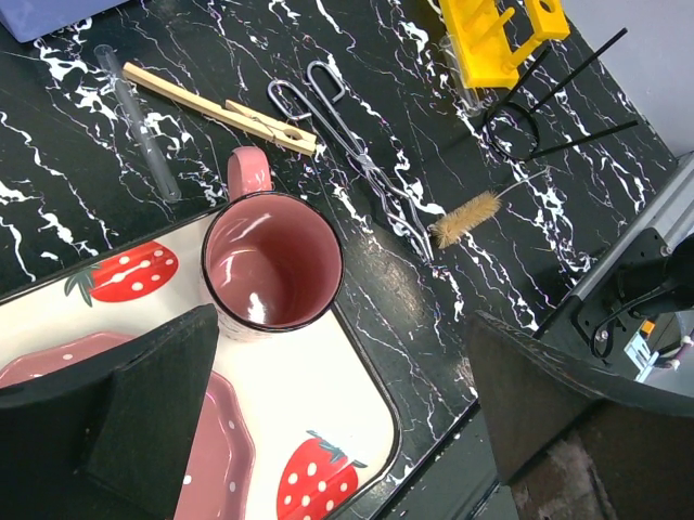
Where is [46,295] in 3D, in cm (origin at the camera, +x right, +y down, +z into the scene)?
(-22.0, 2.3, 30.5)

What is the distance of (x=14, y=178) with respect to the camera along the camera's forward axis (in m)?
0.323

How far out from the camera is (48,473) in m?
0.063

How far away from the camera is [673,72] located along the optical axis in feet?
1.990

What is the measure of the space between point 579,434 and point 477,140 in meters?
0.460

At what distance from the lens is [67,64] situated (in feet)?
1.167

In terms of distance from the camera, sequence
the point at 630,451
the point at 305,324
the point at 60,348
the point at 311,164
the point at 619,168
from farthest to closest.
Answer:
the point at 619,168 → the point at 311,164 → the point at 60,348 → the point at 305,324 → the point at 630,451

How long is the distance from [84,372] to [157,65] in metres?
0.379

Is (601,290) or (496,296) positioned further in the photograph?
(601,290)

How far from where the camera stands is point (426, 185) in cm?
45.1

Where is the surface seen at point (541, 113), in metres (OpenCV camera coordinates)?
(0.247, -0.193, 0.536)

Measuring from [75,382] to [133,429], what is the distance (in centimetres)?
1.8

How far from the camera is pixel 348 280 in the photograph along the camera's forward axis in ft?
1.302

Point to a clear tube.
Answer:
(136, 108)

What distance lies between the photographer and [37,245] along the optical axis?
31.8 cm

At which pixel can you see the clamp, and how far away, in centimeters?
[204, 104], 37.5 centimeters

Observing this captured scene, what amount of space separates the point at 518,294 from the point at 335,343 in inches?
8.64

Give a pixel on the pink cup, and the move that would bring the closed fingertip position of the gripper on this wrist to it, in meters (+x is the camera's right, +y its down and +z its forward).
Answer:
(272, 261), offset (-0.063, -0.021, 0.211)

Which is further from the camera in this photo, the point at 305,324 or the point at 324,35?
the point at 324,35

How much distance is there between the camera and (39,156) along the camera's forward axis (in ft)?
1.091
